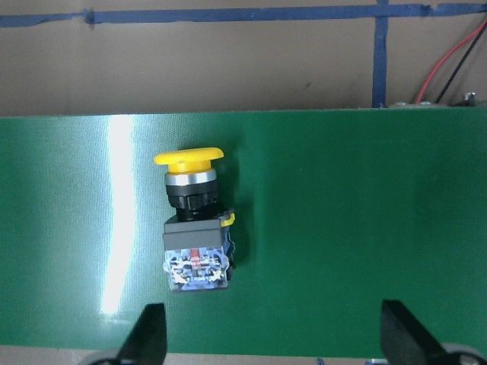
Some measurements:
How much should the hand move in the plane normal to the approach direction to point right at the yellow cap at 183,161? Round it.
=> 5 centimeters to the left, 6 centimeters up
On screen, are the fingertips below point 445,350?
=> no
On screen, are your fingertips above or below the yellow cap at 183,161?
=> below
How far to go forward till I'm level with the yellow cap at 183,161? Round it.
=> around 4 centimeters
